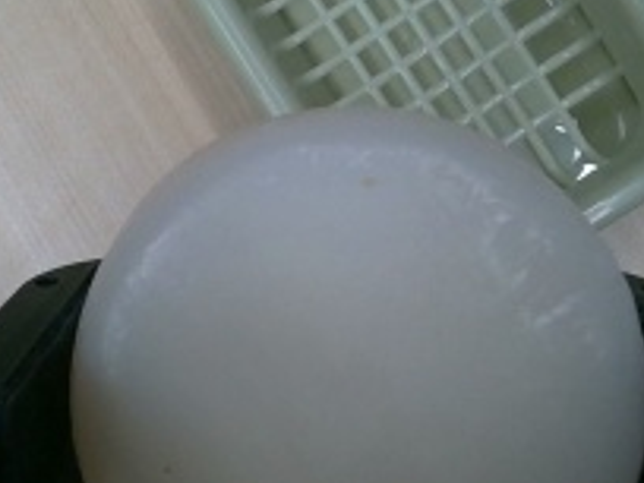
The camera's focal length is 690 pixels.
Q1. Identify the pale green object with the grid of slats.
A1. It looks like a slatted soap dish or draining tray.

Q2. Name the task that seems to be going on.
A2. gripping a rounded whitish object

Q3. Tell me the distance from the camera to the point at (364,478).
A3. 7.1 cm

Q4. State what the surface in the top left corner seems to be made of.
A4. It seems to be made of light wood or a wood-look laminate.

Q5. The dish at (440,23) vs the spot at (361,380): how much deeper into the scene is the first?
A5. 10.2 cm

